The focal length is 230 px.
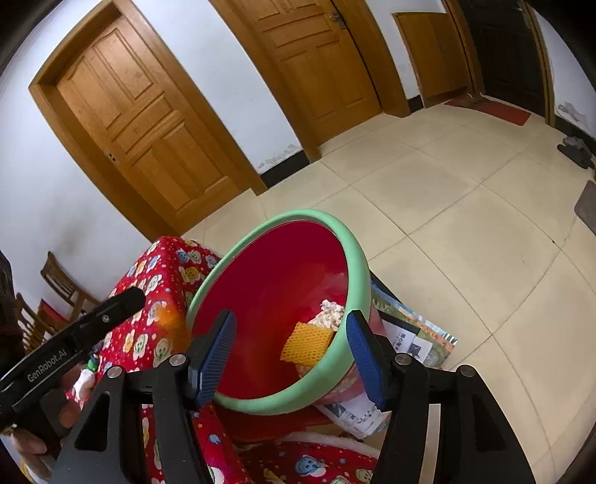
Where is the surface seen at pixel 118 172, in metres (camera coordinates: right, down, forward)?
(-1.336, -0.637, 1.305)

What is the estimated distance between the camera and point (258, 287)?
14.63 inches

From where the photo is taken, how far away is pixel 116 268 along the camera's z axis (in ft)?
5.18

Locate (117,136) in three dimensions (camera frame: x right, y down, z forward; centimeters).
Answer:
(-128.3, -86.9, 115.2)

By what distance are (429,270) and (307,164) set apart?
3.843ft

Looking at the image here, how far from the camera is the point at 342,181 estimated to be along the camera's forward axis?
124.1 cm

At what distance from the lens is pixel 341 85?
1422mm

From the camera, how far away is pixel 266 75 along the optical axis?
1.08 meters

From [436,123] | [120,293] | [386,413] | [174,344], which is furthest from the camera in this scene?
[436,123]

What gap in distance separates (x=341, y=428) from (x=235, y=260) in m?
0.34

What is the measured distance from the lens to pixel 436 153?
103.5cm

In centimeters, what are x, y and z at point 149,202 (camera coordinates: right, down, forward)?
(-114.6, -42.4, 155.7)

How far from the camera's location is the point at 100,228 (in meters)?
1.32

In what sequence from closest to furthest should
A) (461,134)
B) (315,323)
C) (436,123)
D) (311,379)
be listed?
(311,379)
(315,323)
(461,134)
(436,123)

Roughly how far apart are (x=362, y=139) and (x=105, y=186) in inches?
74.56

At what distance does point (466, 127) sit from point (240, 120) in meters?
1.53

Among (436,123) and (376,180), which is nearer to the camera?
(376,180)

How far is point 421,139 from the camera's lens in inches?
46.36

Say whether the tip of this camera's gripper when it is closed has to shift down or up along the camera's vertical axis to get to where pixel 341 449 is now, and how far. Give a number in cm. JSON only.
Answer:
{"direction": "down", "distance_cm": 18.6}

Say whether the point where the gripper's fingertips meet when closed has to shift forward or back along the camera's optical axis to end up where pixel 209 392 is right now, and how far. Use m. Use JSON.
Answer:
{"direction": "back", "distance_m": 0.056}

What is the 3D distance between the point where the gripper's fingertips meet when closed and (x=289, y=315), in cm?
30.8

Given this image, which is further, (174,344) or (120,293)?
(174,344)

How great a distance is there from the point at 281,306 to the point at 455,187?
97.2cm

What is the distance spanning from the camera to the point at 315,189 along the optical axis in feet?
4.31

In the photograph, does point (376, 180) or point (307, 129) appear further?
point (307, 129)

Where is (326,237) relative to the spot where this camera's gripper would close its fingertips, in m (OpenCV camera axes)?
(0.039, -0.058, 0.148)

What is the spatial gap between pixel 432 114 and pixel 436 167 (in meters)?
0.82
